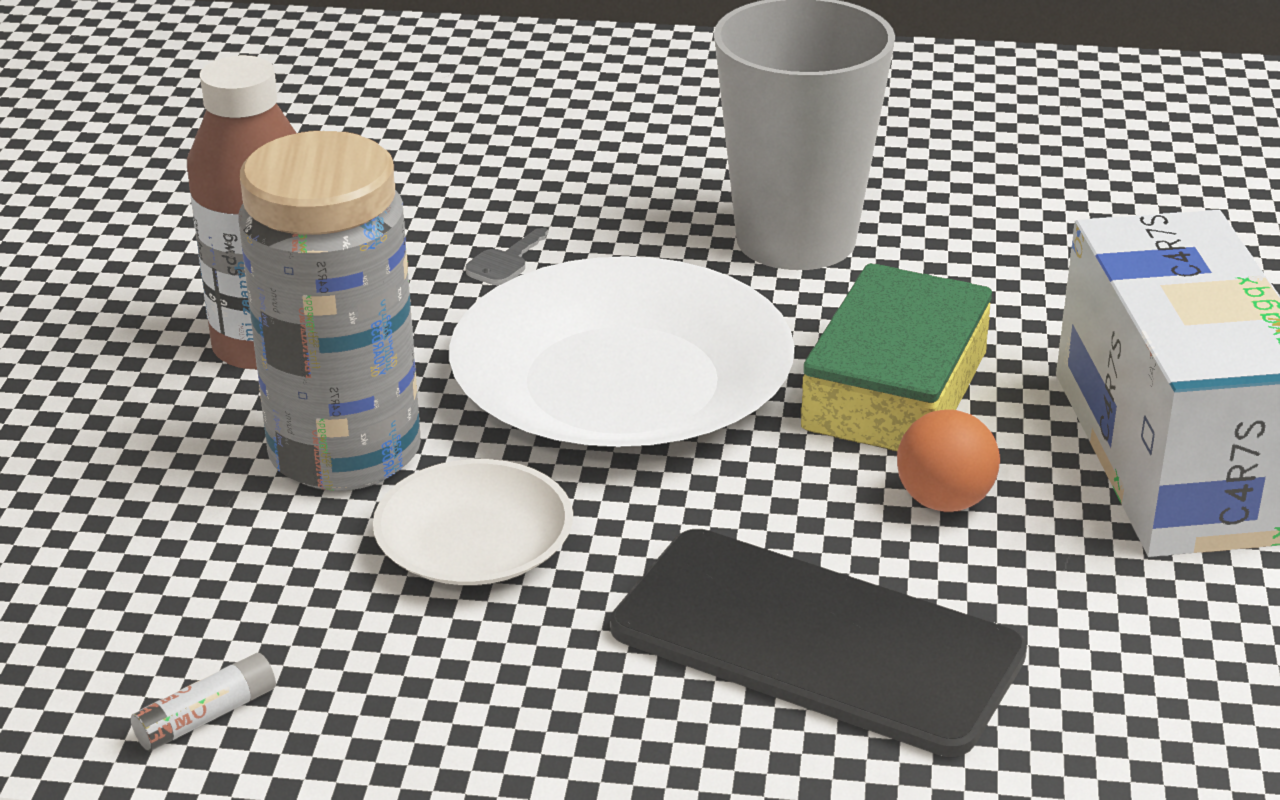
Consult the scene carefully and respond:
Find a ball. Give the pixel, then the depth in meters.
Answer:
[948,460], 0.843 meters

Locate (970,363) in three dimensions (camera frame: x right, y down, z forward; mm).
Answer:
(139, -15, 930)

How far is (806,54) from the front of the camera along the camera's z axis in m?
1.025

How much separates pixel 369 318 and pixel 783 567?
0.182 metres

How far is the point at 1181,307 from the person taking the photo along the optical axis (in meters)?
0.846

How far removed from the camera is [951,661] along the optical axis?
78.3 cm

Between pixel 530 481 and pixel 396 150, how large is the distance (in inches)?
12.05

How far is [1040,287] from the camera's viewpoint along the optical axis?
1005 millimetres

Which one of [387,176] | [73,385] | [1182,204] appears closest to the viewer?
[387,176]

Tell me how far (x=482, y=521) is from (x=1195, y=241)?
0.306 meters

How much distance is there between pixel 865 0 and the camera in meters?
1.279

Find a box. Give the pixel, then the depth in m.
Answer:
(1177, 377), 0.807 m

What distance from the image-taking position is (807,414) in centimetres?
90.7

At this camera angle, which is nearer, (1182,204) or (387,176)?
(387,176)

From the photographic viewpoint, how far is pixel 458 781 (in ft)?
2.451

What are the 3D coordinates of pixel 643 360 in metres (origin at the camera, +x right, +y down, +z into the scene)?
(0.002, -0.017, 0.950)

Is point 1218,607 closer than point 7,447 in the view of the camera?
Yes

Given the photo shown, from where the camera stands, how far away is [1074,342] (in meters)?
0.915

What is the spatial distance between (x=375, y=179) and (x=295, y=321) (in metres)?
0.063
